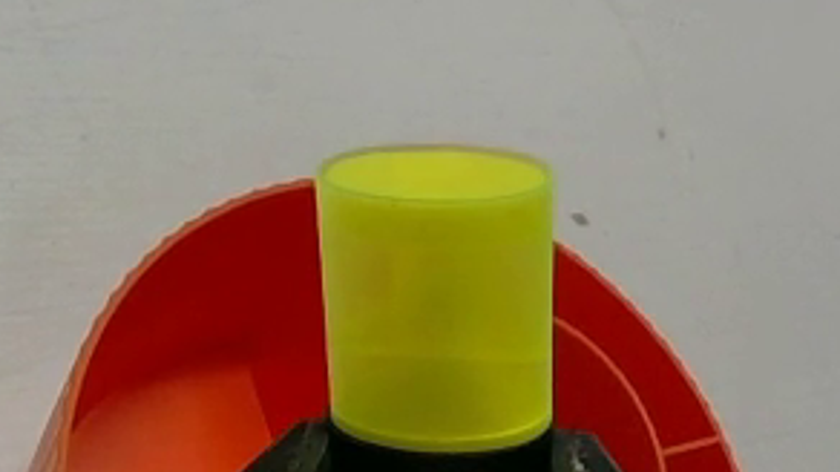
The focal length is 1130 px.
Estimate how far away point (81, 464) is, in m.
0.26
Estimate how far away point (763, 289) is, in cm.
44.8
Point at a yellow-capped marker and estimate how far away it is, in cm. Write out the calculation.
Position in the image: (432, 228)
Edges: (435, 148), (435, 450)
Apparent span = 450 - 148 = 302 px
Actual span ≈ 3.4 cm
Depth = focal length * actual span / apparent span = 1130 * 3.4 / 302 = 12.7 cm
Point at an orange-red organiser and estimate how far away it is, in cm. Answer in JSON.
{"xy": [202, 358], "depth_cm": 28.2}
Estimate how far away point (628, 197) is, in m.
0.43
